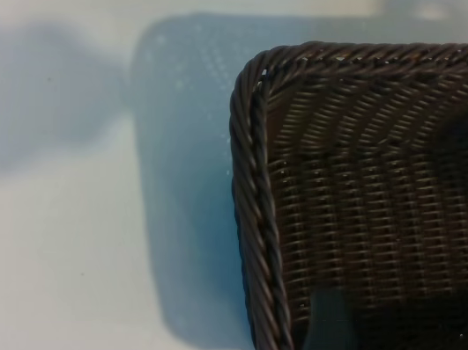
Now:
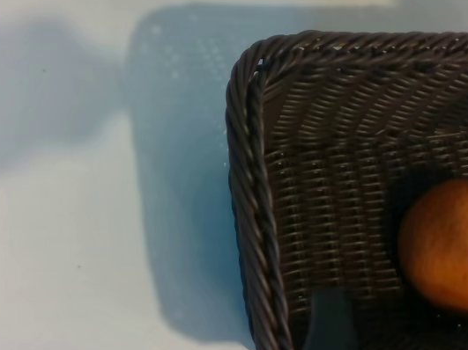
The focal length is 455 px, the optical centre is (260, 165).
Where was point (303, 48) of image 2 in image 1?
[306, 59]
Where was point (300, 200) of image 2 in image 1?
[302, 209]
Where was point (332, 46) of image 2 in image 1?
[335, 57]
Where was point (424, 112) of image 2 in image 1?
[426, 122]
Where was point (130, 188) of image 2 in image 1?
[134, 196]
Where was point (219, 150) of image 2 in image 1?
[222, 159]
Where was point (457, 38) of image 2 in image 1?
[460, 49]
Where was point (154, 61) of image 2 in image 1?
[158, 69]
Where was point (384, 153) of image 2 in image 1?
[387, 162]
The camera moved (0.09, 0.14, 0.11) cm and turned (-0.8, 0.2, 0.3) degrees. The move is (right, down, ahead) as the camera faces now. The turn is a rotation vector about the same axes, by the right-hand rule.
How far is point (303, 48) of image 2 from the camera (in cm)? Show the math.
In image 1: (306, 59)
Lens distortion: small
Corrected for the turn = (306, 59) rotated by (0.8, -0.2, -0.3) degrees = (304, 52)
Parallax in y = 52 - 48 = 4 px, too small to triangulate
Estimated depth: about 21.9 cm
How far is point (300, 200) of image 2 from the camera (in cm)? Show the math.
In image 1: (302, 209)
Lens distortion: small
Corrected for the turn = (302, 209) rotated by (0.8, -0.2, -0.3) degrees = (301, 202)
Parallax in y = 202 - 200 = 2 px, too small to triangulate
Estimated depth: about 29.2 cm
